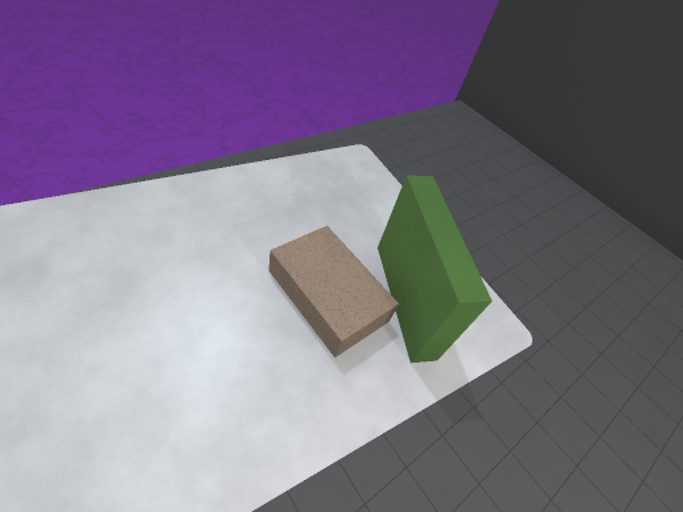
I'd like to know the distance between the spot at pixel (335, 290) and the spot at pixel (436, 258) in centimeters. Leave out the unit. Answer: 10.6
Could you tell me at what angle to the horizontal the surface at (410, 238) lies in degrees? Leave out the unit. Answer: 90
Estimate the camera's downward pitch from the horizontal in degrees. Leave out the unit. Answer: 49
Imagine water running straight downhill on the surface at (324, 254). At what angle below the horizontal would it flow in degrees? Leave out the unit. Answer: 0
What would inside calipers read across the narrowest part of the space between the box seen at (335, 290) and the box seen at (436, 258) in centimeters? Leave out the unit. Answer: 1.1
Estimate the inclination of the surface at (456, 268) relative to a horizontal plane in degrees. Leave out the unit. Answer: 0
